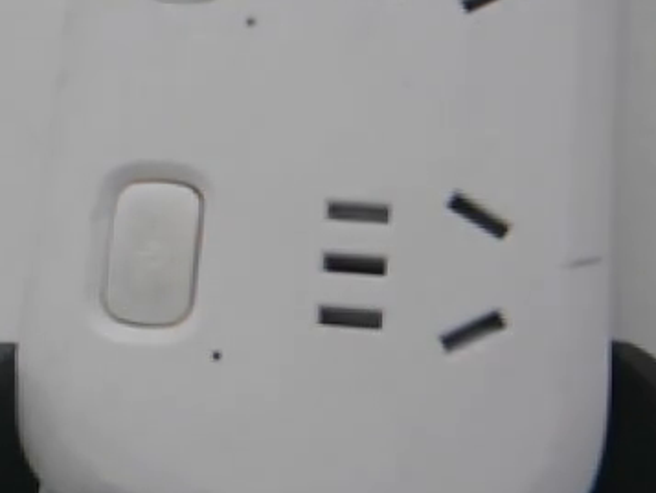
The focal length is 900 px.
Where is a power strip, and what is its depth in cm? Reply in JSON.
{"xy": [315, 321], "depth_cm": 10.5}
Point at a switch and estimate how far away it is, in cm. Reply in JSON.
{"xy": [158, 214], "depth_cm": 11.0}
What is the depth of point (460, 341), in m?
0.103
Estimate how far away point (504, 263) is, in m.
0.104
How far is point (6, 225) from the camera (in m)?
0.144
